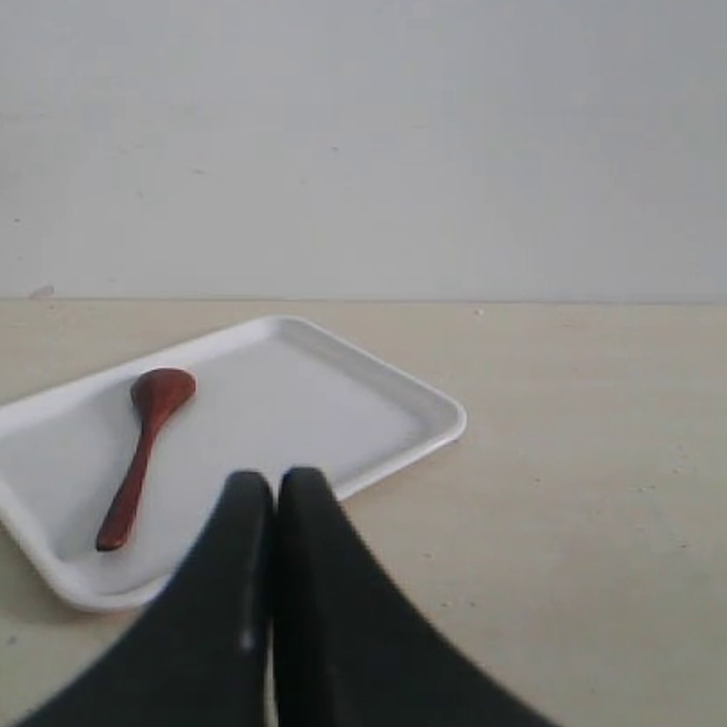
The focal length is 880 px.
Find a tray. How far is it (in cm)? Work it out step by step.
Pixel: (410, 415)
Edges: (7, 529), (419, 379)
Size in pixels = √((419 - 7)² + (529 - 379)²) = 438 px
Actual size ≈ 26.5 cm
Distance = focal length · actual size / size in pixels = 880 · 26.5 / 438 = 53.2 cm
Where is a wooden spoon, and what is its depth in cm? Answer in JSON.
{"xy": [142, 451], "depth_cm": 50.4}
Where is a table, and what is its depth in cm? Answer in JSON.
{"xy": [643, 498], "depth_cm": 47.3}
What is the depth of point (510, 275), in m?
0.69
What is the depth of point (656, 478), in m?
0.49
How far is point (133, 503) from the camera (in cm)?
46.2
